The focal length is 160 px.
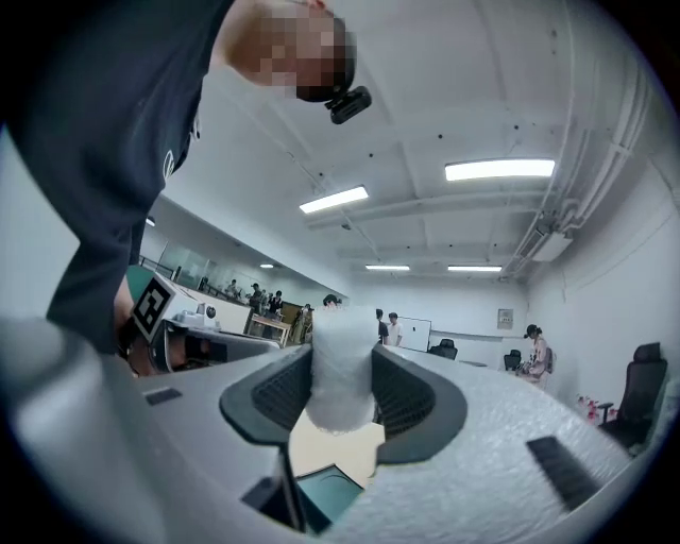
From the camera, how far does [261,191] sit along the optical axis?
329.6cm

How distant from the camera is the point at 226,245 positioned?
5960 millimetres

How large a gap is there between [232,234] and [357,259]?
374.5 cm

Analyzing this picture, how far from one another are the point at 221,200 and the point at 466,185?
179.20 inches

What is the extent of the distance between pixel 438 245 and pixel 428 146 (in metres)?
2.70

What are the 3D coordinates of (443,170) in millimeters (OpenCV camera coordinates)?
(1713, -1601, 2134)

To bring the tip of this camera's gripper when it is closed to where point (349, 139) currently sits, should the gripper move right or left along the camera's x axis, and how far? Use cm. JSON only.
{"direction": "right", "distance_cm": 15.4}

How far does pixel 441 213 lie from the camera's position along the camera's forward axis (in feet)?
8.58

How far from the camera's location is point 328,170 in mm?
2847

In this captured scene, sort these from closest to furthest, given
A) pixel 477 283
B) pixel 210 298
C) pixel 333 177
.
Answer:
pixel 210 298 < pixel 333 177 < pixel 477 283

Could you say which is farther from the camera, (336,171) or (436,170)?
(336,171)

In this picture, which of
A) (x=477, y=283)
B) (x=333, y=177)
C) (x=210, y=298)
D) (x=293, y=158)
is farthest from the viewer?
(x=477, y=283)

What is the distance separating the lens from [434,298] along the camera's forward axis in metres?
4.58

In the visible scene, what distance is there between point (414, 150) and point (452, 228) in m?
2.04

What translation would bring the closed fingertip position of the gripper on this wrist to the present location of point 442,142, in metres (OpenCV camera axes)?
(1.504, -1.871, 1.636)

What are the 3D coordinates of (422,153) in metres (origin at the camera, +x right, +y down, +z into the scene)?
(1.284, -1.774, 2.020)

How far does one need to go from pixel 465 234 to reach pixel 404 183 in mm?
1984

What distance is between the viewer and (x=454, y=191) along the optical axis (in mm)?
2397

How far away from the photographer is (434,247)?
398.6cm

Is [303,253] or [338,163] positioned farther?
[303,253]

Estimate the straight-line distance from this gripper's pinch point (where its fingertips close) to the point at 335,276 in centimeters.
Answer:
562.4

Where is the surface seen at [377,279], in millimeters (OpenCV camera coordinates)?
(1414, 473, 5869)

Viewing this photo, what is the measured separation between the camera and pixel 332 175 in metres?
2.95

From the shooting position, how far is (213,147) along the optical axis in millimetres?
2207

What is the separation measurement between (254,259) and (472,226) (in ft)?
24.06

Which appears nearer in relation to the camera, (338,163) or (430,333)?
(338,163)

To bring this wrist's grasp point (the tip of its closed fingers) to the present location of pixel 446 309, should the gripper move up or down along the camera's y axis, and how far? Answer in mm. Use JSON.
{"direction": "down", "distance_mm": 1234}
